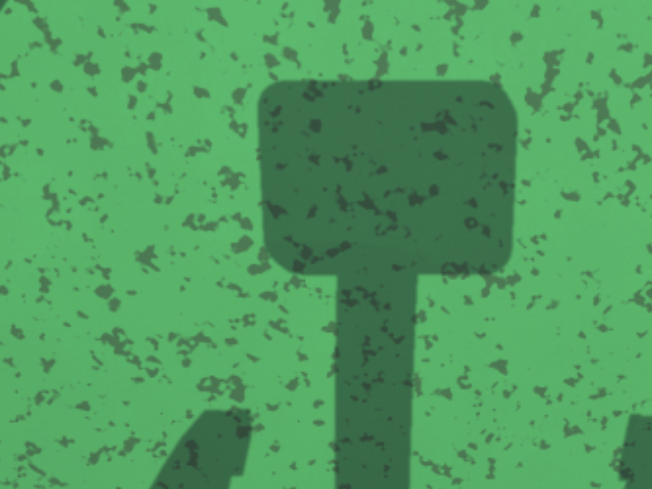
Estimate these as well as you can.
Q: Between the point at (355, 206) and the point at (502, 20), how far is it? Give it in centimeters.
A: about 4.6 centimeters
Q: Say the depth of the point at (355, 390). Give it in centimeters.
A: about 22.9 centimeters
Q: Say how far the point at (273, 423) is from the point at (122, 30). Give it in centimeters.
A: about 8.8 centimeters
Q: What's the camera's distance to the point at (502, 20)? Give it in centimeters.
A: about 19.5 centimeters
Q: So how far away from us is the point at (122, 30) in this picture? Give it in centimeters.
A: about 20.4 centimeters
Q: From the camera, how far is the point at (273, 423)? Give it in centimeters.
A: about 23.4 centimeters
